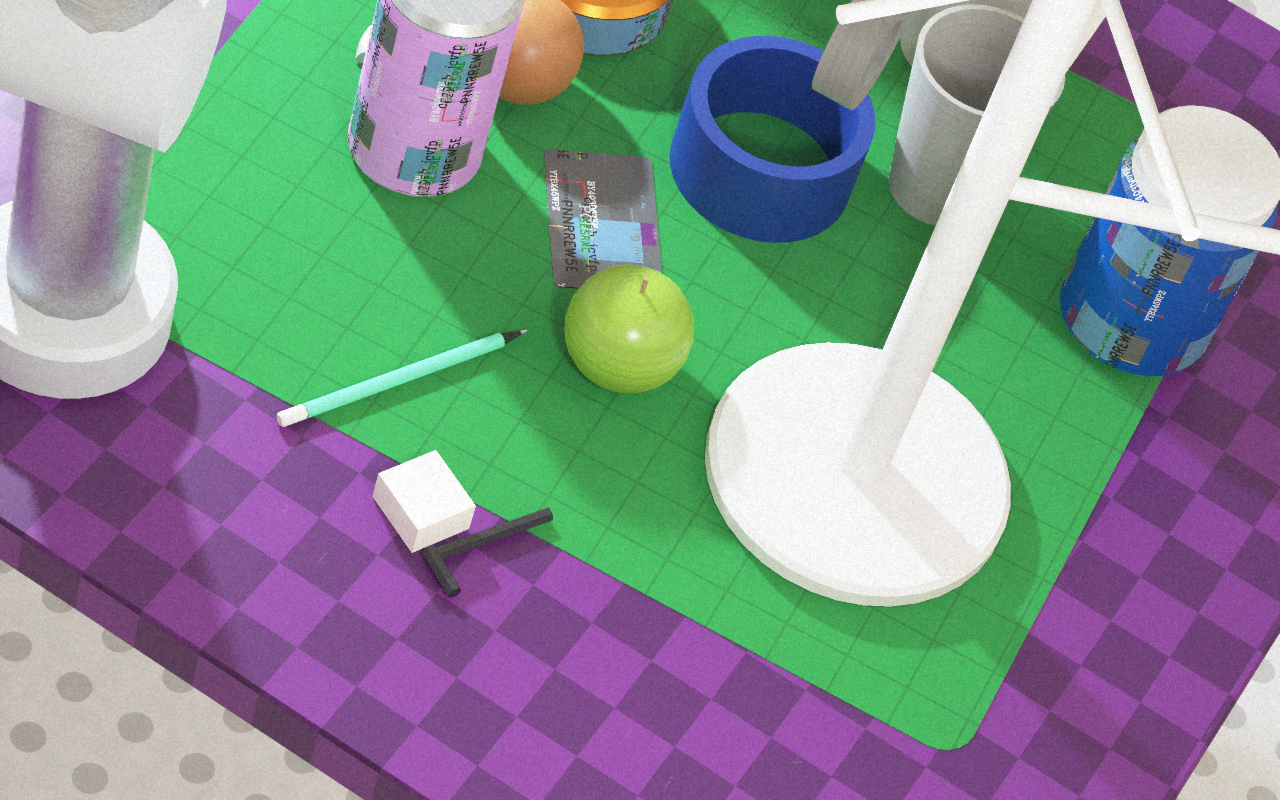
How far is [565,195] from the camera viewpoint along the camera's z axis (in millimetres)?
1784

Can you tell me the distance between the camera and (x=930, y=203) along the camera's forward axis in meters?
1.810

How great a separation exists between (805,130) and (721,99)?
0.157 feet

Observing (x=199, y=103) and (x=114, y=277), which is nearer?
(x=114, y=277)

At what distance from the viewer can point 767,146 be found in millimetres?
1833

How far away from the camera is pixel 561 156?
5.901 feet

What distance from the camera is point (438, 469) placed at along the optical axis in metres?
1.646

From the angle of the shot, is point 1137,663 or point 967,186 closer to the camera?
point 967,186

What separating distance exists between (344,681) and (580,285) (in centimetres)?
25.8

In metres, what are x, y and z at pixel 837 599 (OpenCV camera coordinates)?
(0.090, 0.091, 1.668)

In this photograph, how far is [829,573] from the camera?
5.457ft

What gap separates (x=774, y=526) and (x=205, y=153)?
0.331m

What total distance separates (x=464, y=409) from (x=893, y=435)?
0.198m

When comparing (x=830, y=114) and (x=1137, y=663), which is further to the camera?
(x=830, y=114)

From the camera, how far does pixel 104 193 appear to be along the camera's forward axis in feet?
5.145

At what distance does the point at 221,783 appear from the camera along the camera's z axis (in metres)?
2.609

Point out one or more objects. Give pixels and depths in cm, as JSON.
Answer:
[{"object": "pen", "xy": [395, 378], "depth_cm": 168.8}, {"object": "card", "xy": [599, 214], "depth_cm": 178.1}]

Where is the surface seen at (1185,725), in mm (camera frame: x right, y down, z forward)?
(248, 148, 1672)
